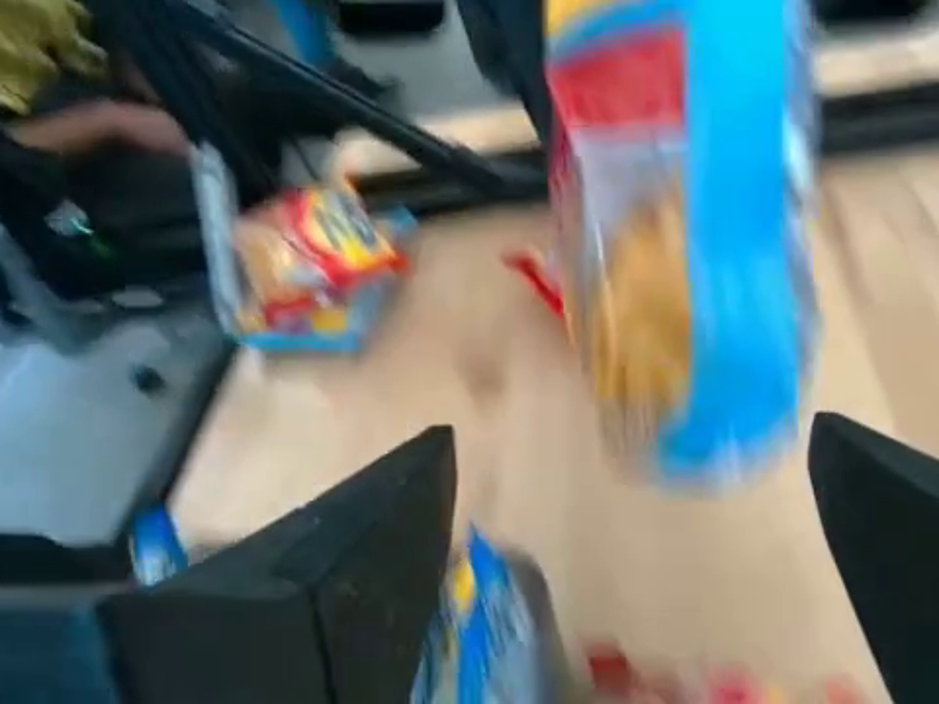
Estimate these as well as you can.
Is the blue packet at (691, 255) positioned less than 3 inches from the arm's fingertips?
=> Yes.
